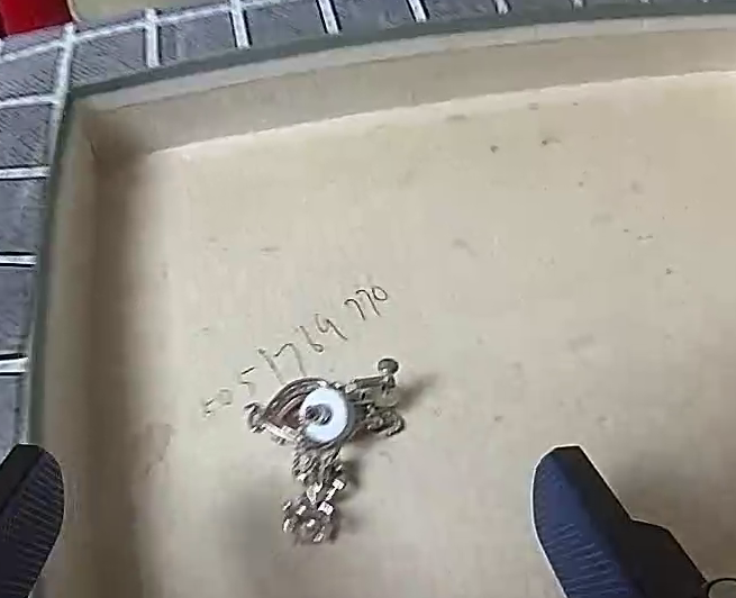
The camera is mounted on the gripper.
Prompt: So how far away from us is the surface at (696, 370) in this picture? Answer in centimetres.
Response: 18.0 centimetres

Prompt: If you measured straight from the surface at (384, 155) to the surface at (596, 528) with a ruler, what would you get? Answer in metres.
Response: 0.163 metres

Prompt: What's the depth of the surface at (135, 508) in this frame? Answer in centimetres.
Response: 15.8 centimetres

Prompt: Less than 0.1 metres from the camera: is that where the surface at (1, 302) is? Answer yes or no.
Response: No

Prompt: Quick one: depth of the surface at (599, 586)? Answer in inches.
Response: 3.4 inches

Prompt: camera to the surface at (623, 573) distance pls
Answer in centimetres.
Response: 8.2 centimetres

